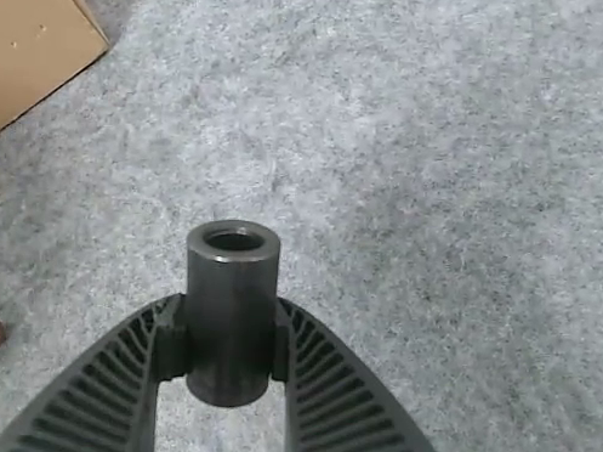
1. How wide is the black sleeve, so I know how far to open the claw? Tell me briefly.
I'd say 0.8 inches.
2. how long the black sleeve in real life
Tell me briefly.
My estimate is 1.7 inches.
